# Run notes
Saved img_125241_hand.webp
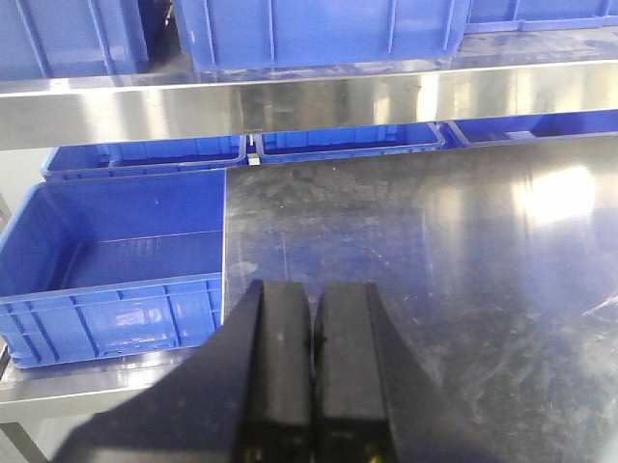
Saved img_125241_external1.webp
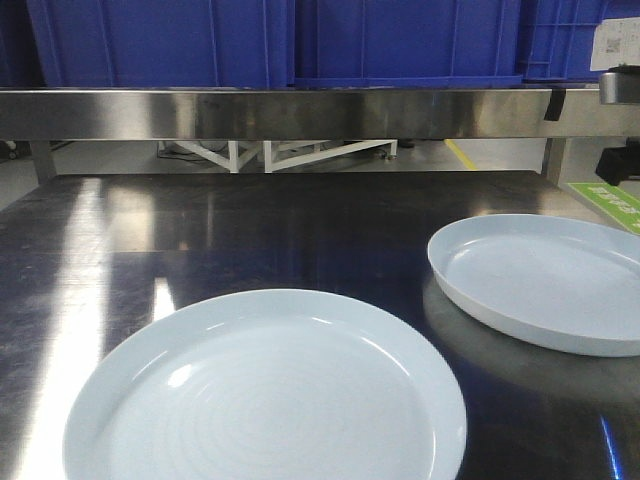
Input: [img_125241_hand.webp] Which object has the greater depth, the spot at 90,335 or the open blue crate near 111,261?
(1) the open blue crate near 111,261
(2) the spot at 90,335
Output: (1)
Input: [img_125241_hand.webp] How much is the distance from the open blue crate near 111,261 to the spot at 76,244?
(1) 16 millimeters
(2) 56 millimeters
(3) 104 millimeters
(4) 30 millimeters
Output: (3)
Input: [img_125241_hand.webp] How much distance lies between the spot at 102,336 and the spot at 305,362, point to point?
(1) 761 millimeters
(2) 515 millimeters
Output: (1)
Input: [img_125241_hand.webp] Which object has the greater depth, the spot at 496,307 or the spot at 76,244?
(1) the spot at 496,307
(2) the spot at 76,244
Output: (2)
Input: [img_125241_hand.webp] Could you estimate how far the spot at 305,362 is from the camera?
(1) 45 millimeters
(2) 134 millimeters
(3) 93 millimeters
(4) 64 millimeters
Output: (3)
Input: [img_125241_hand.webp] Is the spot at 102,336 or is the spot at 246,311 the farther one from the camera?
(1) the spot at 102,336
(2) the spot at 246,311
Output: (1)
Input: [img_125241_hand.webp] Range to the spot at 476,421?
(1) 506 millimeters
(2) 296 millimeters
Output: (2)
